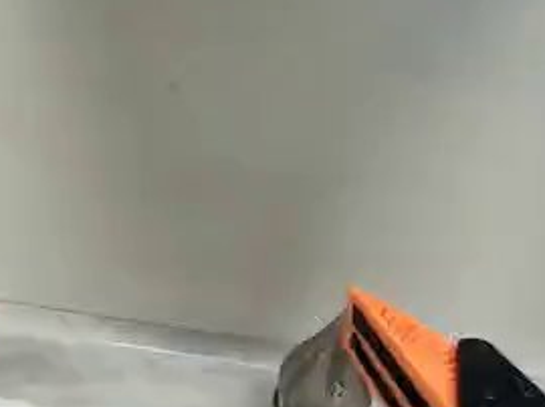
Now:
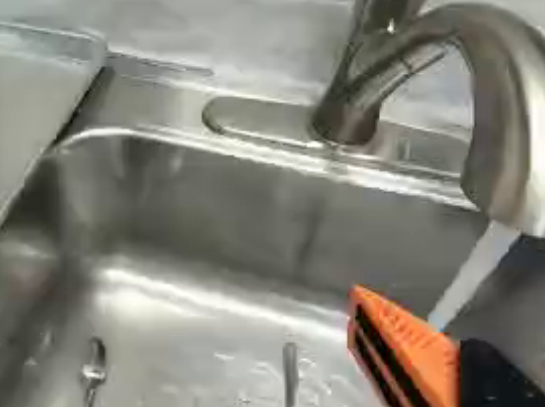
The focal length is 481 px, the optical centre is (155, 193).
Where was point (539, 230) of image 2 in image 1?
out of view
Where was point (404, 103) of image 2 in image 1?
out of view
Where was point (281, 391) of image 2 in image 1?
out of view
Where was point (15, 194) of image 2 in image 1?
out of view
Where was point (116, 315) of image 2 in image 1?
out of view
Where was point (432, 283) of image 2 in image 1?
out of view
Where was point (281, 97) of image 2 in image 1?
out of view
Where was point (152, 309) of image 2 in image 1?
out of view
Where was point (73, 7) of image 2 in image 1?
out of view
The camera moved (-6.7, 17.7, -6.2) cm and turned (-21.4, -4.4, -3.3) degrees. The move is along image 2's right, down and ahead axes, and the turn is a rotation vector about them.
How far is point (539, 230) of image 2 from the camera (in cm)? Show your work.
In image 1: out of view, so can't triangulate
Estimated depth ≈ 19.4 cm
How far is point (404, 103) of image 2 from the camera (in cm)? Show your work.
In image 1: out of view, so can't triangulate
Estimated depth ≈ 48.3 cm
